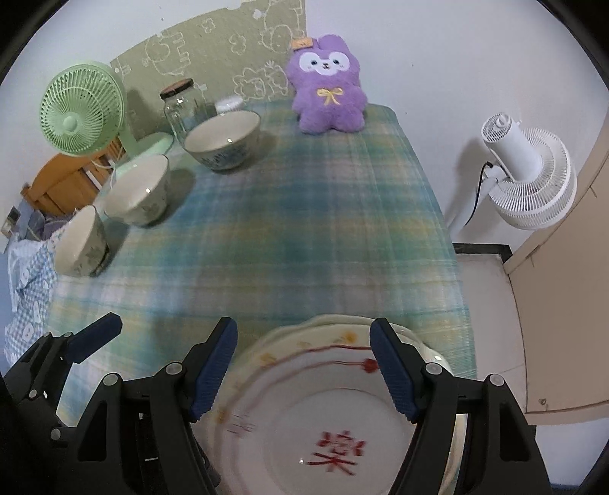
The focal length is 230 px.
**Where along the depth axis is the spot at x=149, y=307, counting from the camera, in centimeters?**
That's 24.3cm.

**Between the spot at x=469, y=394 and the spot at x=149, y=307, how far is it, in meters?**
My estimate is 0.312m.

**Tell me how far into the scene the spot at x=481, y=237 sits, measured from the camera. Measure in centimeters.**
Maybe 88.9cm.

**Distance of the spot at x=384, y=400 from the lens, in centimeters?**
That's 15.1cm.

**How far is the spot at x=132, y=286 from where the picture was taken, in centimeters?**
It's about 26.0cm away.

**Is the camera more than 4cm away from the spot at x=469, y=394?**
Yes

